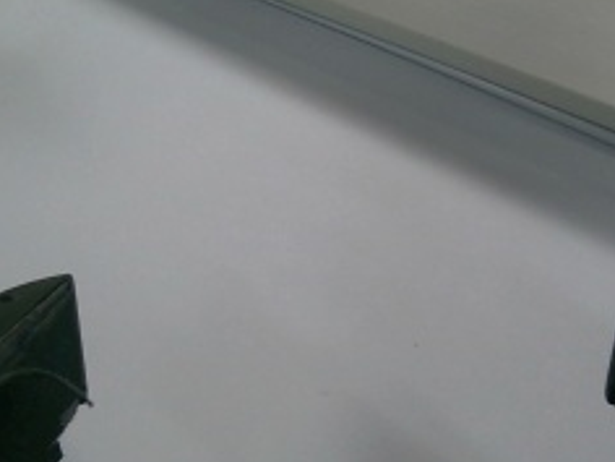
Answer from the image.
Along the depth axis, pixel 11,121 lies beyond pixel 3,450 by 19 centimetres.
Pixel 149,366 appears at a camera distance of 18 centimetres.
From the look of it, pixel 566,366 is 16 centimetres from the camera.
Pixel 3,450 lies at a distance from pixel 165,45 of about 25 centimetres.
